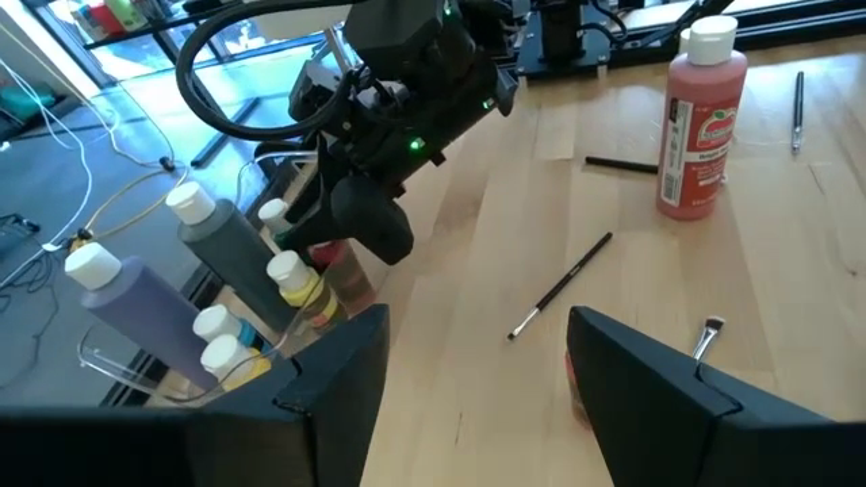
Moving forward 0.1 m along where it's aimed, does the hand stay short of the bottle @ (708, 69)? Yes
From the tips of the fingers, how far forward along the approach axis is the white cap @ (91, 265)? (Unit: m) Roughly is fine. Around 0.19 m forward.
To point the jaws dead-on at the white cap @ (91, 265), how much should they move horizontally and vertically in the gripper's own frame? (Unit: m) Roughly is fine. It's 0.26 m left and 0.06 m down.
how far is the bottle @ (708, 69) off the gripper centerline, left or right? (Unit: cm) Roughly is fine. From here, 18 cm right.
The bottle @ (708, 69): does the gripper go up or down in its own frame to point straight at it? The gripper should go up.
